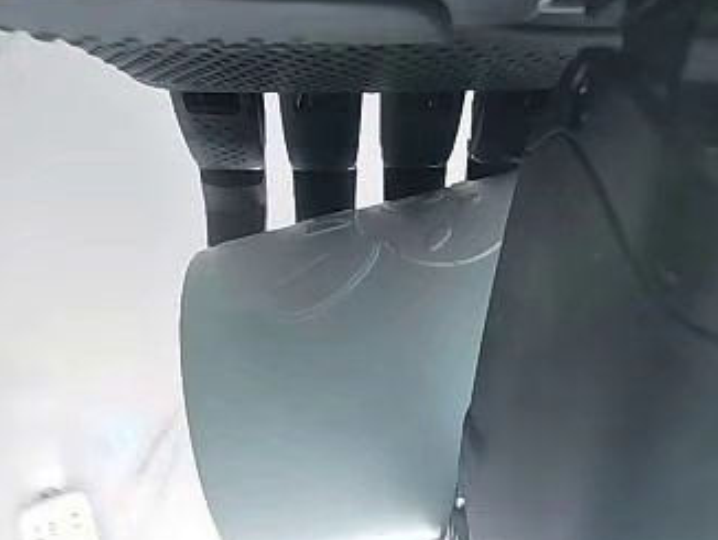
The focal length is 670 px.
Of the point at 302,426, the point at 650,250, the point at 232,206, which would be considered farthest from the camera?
the point at 232,206

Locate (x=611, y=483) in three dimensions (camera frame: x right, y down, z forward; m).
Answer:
(0.025, 0.021, 0.068)

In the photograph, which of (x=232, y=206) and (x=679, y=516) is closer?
(x=679, y=516)

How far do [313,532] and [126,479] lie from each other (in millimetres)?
695

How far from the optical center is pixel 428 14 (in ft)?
0.20

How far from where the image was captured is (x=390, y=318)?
0.330 ft

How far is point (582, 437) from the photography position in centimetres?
6.8

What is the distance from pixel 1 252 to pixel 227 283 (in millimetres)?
680

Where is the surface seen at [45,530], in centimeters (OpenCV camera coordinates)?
(-30.8, 25.3, 69.4)

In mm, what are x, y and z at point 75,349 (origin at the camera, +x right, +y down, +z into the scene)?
(-297, 82, 724)

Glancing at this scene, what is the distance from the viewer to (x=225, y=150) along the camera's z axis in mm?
142

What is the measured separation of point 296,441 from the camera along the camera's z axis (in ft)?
0.34

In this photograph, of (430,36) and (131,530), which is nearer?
(430,36)

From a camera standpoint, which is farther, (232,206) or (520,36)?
(232,206)

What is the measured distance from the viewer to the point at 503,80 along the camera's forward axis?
87 millimetres

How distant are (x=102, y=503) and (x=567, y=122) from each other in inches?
29.83

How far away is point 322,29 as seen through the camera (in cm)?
6.5

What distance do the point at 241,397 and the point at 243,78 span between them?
0.05m

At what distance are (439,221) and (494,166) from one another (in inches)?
1.28

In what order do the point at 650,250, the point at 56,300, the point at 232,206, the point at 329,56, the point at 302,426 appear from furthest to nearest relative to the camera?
the point at 56,300, the point at 232,206, the point at 302,426, the point at 329,56, the point at 650,250

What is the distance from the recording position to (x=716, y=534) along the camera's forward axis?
65 millimetres

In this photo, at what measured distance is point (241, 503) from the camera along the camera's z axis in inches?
4.06
